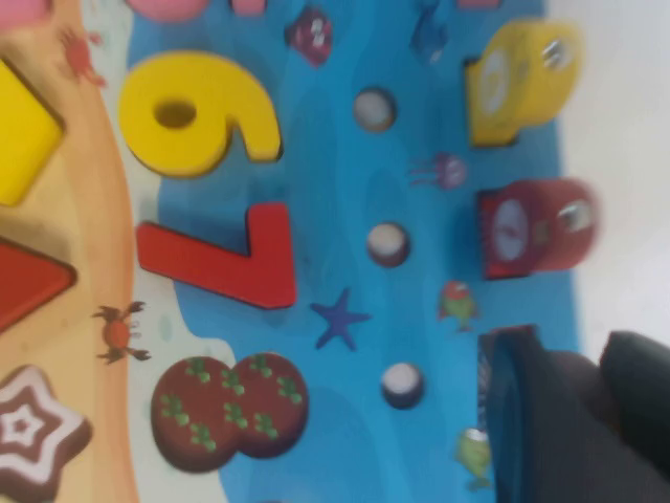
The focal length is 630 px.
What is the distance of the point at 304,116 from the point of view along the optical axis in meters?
0.187

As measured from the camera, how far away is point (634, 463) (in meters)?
0.072

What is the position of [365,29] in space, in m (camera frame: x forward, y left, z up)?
(0.193, -0.012, 0.069)

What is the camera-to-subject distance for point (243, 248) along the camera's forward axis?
175 mm

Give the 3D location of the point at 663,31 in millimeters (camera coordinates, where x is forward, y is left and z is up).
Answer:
(212, -112, 76)

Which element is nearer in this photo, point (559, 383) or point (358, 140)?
point (559, 383)

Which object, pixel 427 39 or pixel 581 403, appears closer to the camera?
pixel 581 403

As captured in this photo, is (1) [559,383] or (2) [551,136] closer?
(1) [559,383]

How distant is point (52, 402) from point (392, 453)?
0.296 feet

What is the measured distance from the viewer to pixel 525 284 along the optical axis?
0.182 meters

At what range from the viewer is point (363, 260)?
17.1cm

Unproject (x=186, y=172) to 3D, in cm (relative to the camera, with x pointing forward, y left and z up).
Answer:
(17.7, 3.9, 2.4)

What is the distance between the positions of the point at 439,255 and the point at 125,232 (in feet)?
0.285

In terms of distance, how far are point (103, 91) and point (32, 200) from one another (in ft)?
0.118

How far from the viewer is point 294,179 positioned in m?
0.183

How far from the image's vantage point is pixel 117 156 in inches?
6.98

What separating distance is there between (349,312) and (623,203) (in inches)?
3.94

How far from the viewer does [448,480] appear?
0.168 meters

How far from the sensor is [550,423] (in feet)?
0.267

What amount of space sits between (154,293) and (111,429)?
0.038 m
